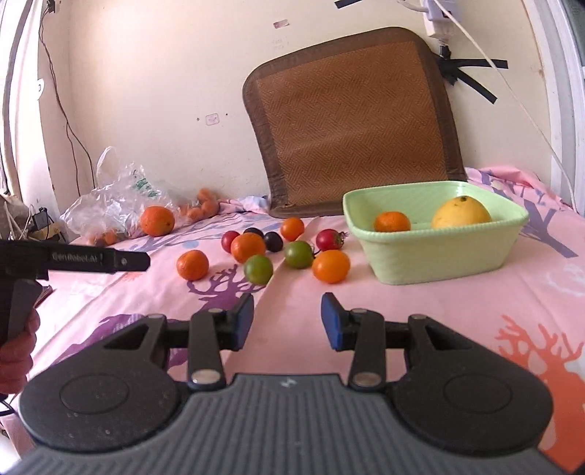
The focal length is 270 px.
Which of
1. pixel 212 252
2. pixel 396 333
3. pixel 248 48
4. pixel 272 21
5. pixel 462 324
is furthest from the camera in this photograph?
pixel 248 48

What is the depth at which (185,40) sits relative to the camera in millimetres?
495

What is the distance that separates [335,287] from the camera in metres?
0.233

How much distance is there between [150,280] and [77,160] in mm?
736

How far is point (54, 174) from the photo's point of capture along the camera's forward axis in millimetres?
633

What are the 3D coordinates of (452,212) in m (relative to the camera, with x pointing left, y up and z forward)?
(-0.144, 0.019, 0.204)

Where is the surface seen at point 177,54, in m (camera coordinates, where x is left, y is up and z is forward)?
(0.260, 0.433, 0.515)

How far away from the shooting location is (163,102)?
0.576 meters

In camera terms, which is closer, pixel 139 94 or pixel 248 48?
pixel 248 48

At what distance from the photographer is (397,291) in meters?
0.208

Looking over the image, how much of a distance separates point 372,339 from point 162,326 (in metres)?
0.067

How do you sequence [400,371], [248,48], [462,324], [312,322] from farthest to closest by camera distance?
[248,48], [312,322], [462,324], [400,371]

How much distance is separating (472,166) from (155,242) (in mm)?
622

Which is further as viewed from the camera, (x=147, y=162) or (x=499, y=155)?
(x=147, y=162)

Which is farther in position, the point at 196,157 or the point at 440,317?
the point at 196,157

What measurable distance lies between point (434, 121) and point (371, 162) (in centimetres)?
14.5

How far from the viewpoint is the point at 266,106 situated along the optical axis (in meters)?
0.502

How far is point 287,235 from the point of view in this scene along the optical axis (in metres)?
0.350

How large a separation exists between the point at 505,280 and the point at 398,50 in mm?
421

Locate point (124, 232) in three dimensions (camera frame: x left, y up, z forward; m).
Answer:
(0.351, 0.004, 0.523)

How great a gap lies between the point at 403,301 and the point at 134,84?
782 millimetres

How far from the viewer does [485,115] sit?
38.5 centimetres

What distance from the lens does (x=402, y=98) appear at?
41.3 centimetres
